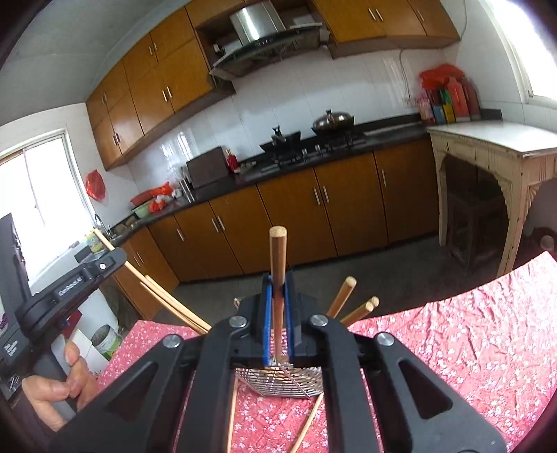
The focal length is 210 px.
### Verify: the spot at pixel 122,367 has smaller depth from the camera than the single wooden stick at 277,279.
No.

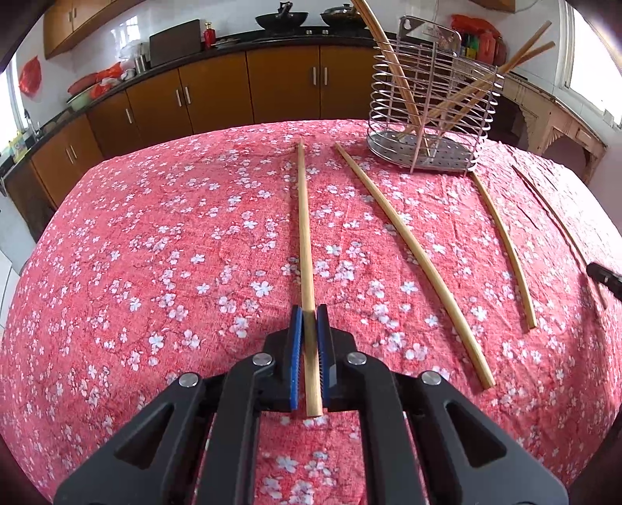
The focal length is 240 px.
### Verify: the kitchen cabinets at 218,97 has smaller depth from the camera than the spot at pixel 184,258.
No.

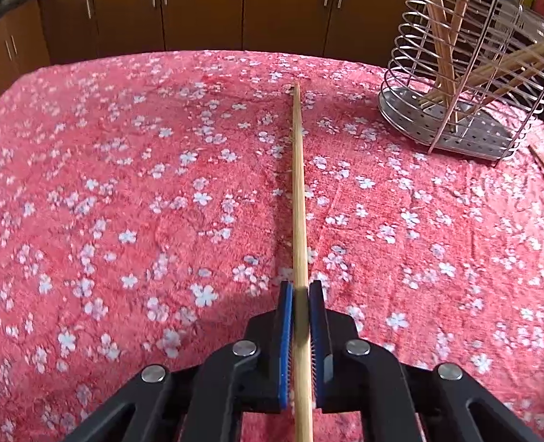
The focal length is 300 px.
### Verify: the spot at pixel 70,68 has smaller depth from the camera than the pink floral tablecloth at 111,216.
No.

